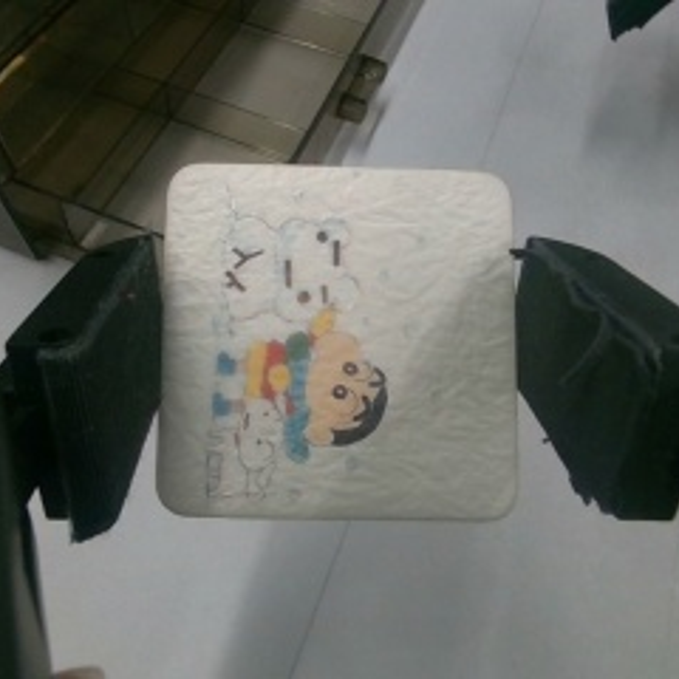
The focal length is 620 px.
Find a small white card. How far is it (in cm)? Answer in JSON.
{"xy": [340, 405], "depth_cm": 9.6}
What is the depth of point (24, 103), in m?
0.183
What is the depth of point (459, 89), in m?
0.277
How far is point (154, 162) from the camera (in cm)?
24.5
